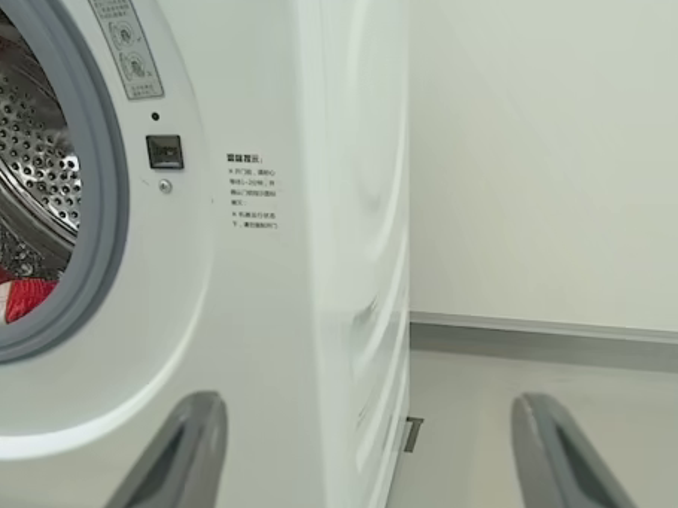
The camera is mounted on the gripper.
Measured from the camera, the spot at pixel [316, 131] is 45.0 cm away.
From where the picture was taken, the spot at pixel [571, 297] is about 107.9 cm away.
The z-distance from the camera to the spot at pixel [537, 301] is 109.4 cm.
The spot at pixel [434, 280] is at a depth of 111.1 cm.
